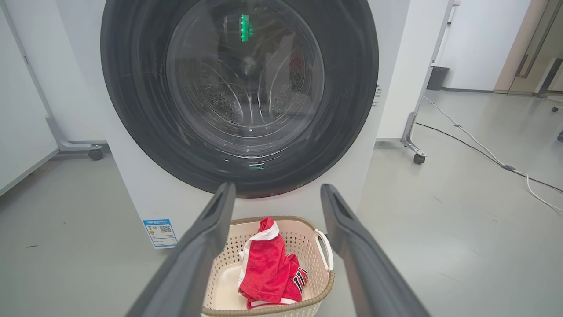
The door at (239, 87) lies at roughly 44 centimetres from the camera.
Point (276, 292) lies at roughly 45 centimetres from the camera.
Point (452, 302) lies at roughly 52 centimetres from the camera.
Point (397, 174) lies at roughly 104 centimetres from the camera.
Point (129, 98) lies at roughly 36 centimetres from the camera.
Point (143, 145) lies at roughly 40 centimetres from the camera.
